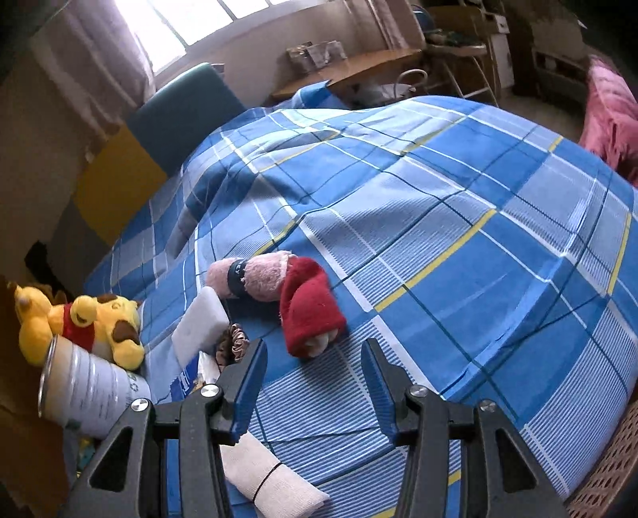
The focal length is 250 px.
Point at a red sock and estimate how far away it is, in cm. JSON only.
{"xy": [309, 308], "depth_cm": 19.3}
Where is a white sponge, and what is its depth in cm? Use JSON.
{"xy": [202, 324], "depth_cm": 24.6}
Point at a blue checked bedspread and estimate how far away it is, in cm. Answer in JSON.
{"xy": [470, 240], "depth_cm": 19.5}
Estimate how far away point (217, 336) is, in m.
0.242
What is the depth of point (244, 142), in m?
0.475
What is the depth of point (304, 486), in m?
0.130
